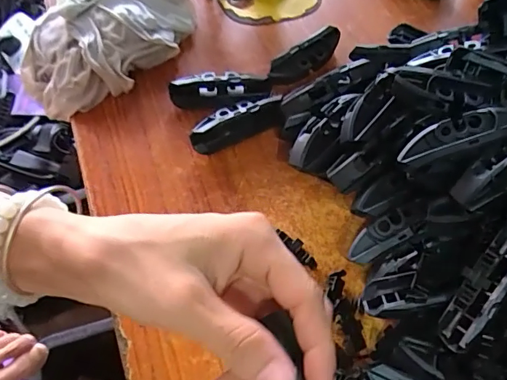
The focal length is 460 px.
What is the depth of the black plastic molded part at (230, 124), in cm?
32.3
